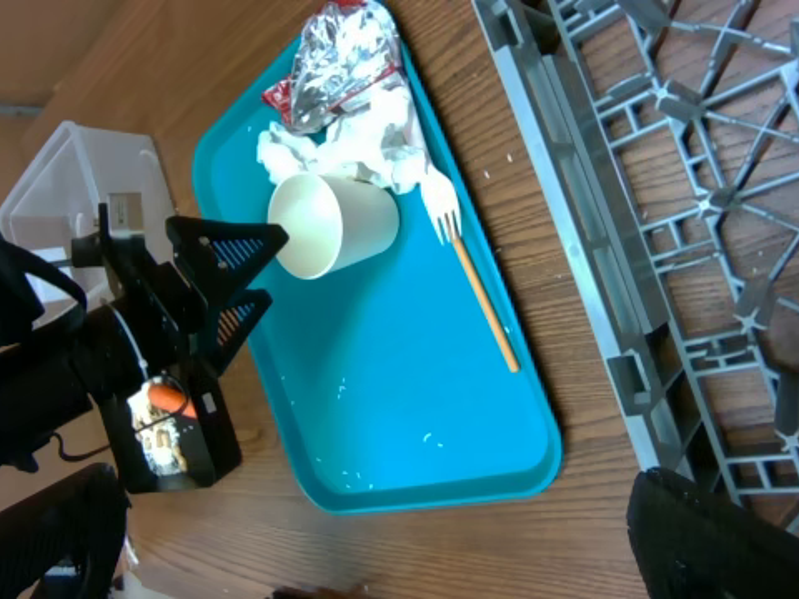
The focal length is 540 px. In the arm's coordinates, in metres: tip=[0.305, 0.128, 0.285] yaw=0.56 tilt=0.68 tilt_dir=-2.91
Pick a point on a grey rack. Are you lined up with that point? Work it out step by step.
Grey rack: at (641, 323)
Spot straight below the gripper: (674, 275)
Offset right in the picture ~ -0.004 m
Offset up in the picture ~ -0.019 m
Picture right, in the arm's axes = (cos(yaw), sin(yaw)) = (cos(0.56), sin(0.56)) = (0.847, 0.531)
Picture up, in the arm's axes = (-sin(yaw), cos(yaw)) = (-0.531, 0.847)
Move = offset right * picture right + offset up * picture up = -0.004 * (0.847, 0.531) + (-0.019) * (-0.531, 0.847) = (0.007, -0.018) m
Goal = tip + move = (0.305, 0.128) + (0.007, -0.018) = (0.312, 0.110) m
Distance to move = sqrt(0.007**2 + (-0.018)**2) = 0.019 m
Lined up (within 0.02 m)? 0.019 < 0.02, so yes
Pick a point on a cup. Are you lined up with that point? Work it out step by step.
Cup: at (335, 213)
Spot straight below the gripper: (674, 275)
Offset right in the picture ~ -0.197 m
Offset up in the picture ~ 0.029 m
Picture right, in the arm's axes = (cos(yaw), sin(yaw)) = (cos(0.56), sin(0.56)) = (0.847, 0.531)
Picture up, in the arm's axes = (-sin(yaw), cos(yaw)) = (-0.531, 0.847)
Move = offset right * picture right + offset up * picture up = -0.197 * (0.847, 0.531) + 0.029 * (-0.531, 0.847) = (-0.182, -0.080) m
Goal = tip + move = (0.305, 0.128) + (-0.182, -0.080) = (0.123, 0.048) m
Distance to move = sqrt((-0.182)**2 + (-0.080)**2) = 0.199 m
Lined up (within 0.02 m)? 0.199 >= 0.02, so no
